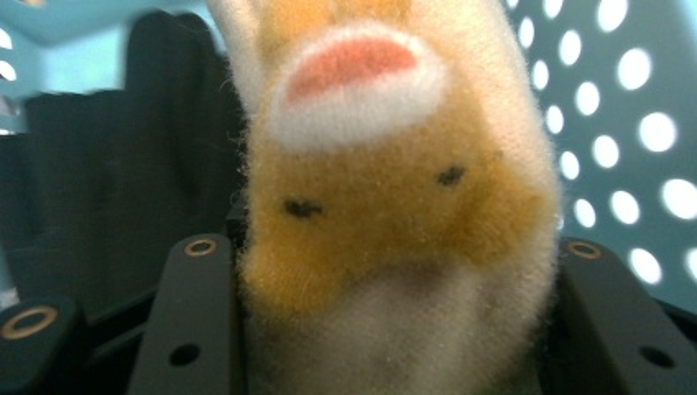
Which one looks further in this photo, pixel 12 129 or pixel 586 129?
pixel 12 129

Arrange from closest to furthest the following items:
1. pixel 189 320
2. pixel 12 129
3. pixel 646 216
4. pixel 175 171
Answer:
1. pixel 189 320
2. pixel 646 216
3. pixel 175 171
4. pixel 12 129

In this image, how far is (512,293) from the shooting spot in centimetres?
6.5

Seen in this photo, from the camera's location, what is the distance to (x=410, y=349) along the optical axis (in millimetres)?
65

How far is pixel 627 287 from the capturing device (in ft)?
0.21

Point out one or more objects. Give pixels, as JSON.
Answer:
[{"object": "plush toy", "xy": [387, 204]}]

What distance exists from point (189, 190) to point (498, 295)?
97 millimetres

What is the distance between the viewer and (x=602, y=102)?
0.09 meters

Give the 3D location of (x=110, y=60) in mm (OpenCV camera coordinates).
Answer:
(-109, -63, 163)

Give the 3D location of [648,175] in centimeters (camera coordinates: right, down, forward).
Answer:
(7.0, -0.5, 8.2)

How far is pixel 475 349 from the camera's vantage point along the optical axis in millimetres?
66

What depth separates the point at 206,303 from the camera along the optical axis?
6.4 centimetres

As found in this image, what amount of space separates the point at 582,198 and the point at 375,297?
0.259 ft

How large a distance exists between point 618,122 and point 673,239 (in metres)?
0.03

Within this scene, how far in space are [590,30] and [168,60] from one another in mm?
133

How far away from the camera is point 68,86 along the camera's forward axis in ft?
0.53

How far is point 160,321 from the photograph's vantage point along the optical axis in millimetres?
60

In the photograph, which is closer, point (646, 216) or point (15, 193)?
point (646, 216)
